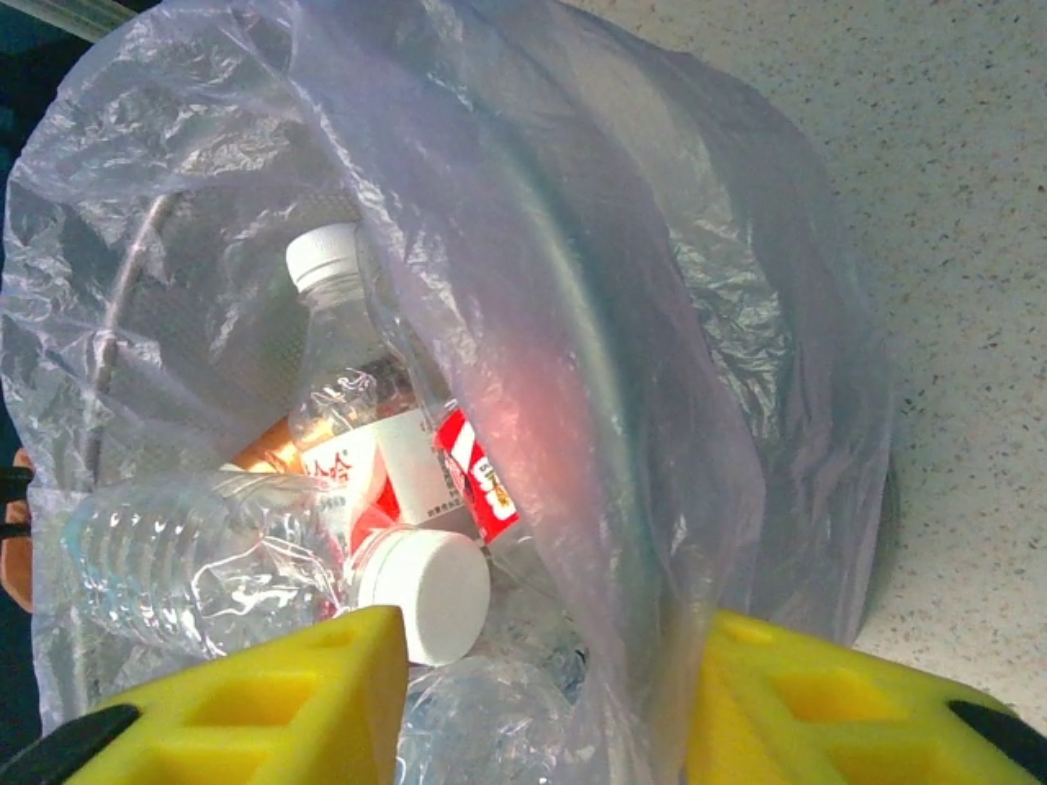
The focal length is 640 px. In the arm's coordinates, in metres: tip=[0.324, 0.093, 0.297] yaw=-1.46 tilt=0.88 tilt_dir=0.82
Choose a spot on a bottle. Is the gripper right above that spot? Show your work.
Bottle: at (202, 565)
Spot straight below the gripper: (895, 538)
Error right in the image ~ -0.144 m
Error up in the image ~ 0.002 m
Image right, in the arm's axes = (cos(yaw), sin(yaw)) = (cos(-1.46), sin(-1.46)) = (0.111, -0.994)
Image up, in the arm's axes = (-sin(yaw), cos(yaw)) = (0.994, 0.111)
Move = error right * image right + error up * image up = -0.144 * (0.111, -0.994) + 0.002 * (0.994, 0.111) = (-0.014, 0.143) m
New position = tip + move = (0.324, 0.093) + (-0.014, 0.143) = (0.310, 0.236) m
Length of the move = sqrt((-0.014)**2 + 0.143**2) = 0.144 m
Lined up (within 0.02 m)? 0.144 >= 0.02, so no
